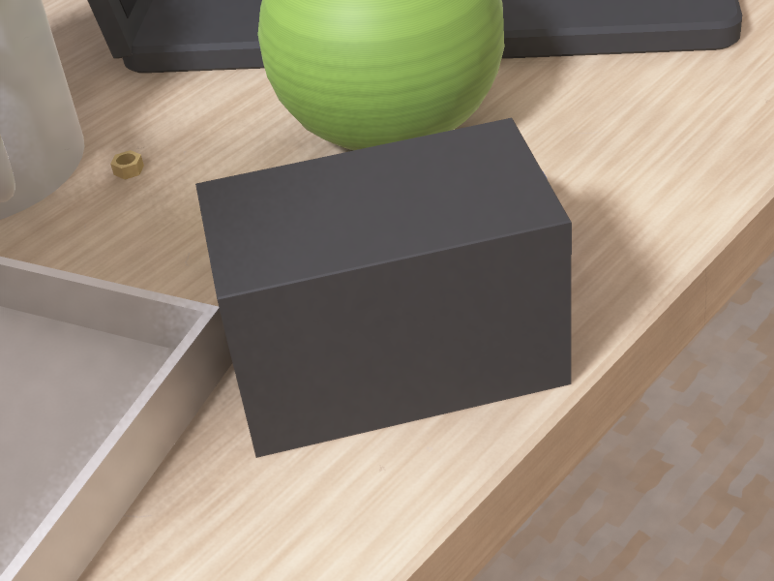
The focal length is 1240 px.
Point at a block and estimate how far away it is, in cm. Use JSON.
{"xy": [390, 284], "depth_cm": 30.3}
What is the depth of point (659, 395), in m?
1.460
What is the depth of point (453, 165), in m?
0.326
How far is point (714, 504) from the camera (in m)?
1.333
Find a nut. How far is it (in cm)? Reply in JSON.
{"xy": [127, 165], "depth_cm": 43.4}
